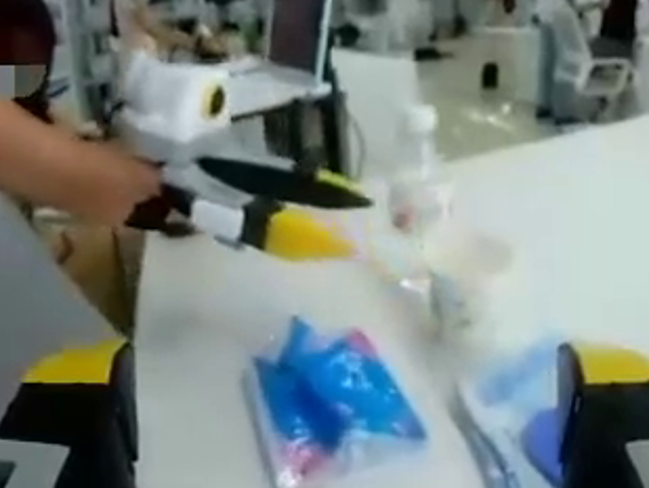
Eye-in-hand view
**From this vantage point, how far off is the blue packet at column 328, row 400?**
11.2 inches.

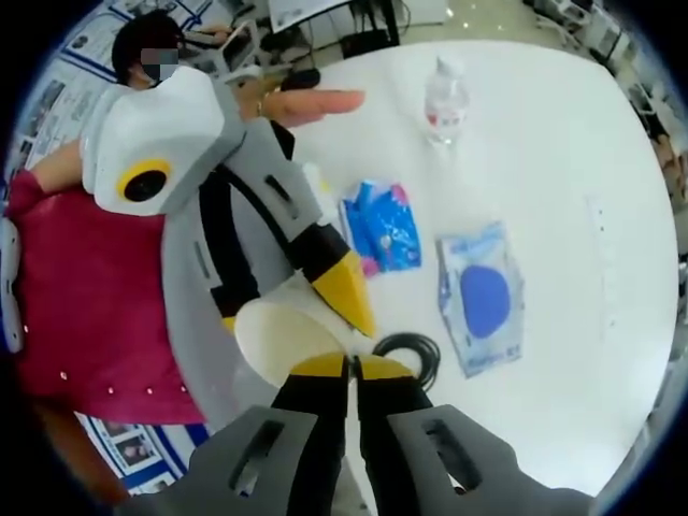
**From this vantage point, how far off is the cup at column 282, row 335?**
4.3 inches.

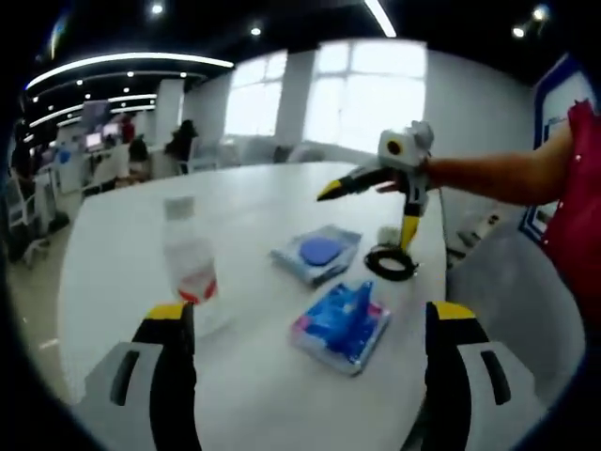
**From this vantage point, how far off is the surface at column 320, row 269?**
14.2 inches.

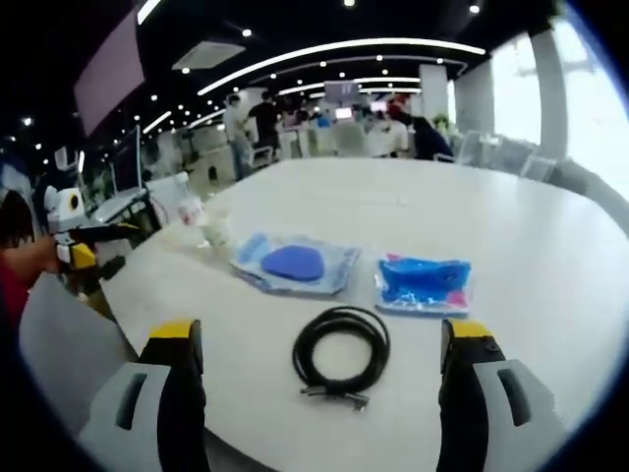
**From this vantage point, how far off is the surface at column 217, row 213?**
15.8 inches.

